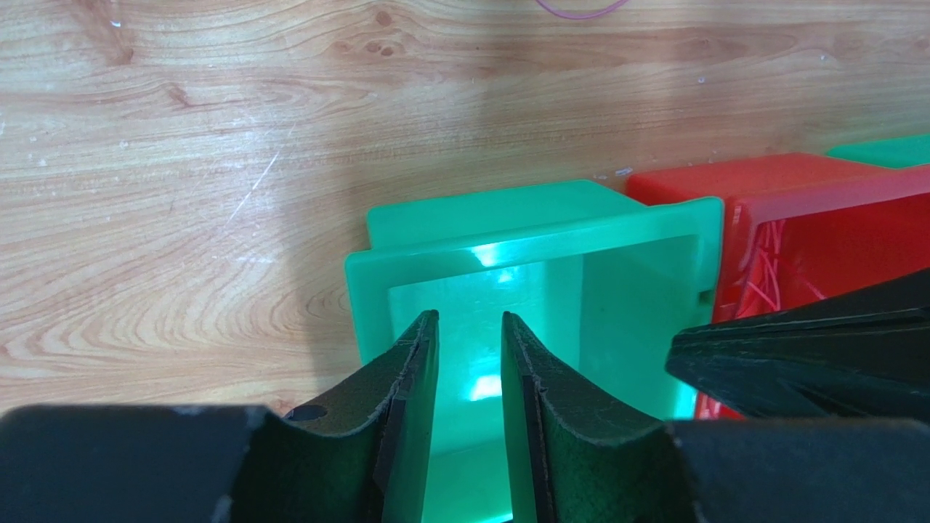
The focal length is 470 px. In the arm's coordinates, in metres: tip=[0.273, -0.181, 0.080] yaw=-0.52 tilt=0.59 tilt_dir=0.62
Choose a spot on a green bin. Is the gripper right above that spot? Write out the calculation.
Green bin: pixel (556, 253)
Where the gripper would land: (427, 254)
Gap right in the image ≈ 0.026 m
Gap up in the image ≈ 0.024 m
Image right, in the arm's axes = (cos(yaw), sin(yaw)) = (cos(-0.52), sin(-0.52)) = (0.868, -0.497)
Image up, in the arm's axes = (-sin(yaw), cos(yaw)) = (0.497, 0.868)
Move = gap right * image right + gap up * image up = 0.026 * (0.868, -0.497) + 0.024 * (0.497, 0.868) = (0.034, 0.008) m
Target = tip + move = (0.273, -0.181) + (0.034, 0.008) = (0.307, -0.173) m
Length of the move = sqrt(0.034^2 + 0.008^2) = 0.035 m
Lined up (within 0.02 m)? 0.035 >= 0.02, so no
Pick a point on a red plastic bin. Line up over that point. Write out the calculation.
Red plastic bin: pixel (779, 189)
Where the gripper would land: (427, 254)
Gap right in the image ≈ 0.112 m
Gap up in the image ≈ 0.039 m
Image right, in the arm's axes = (cos(yaw), sin(yaw)) = (cos(-0.52), sin(-0.52)) = (0.868, -0.497)
Image up, in the arm's axes = (-sin(yaw), cos(yaw)) = (0.497, 0.868)
Move = gap right * image right + gap up * image up = 0.112 * (0.868, -0.497) + 0.039 * (0.497, 0.868) = (0.117, -0.022) m
Target = tip + move = (0.273, -0.181) + (0.117, -0.022) = (0.390, -0.203) m
Length of the move = sqrt(0.117^2 + (-0.022)^2) = 0.119 m
Lined up to begin with (within 0.02 m)? 0.119 >= 0.02, so no
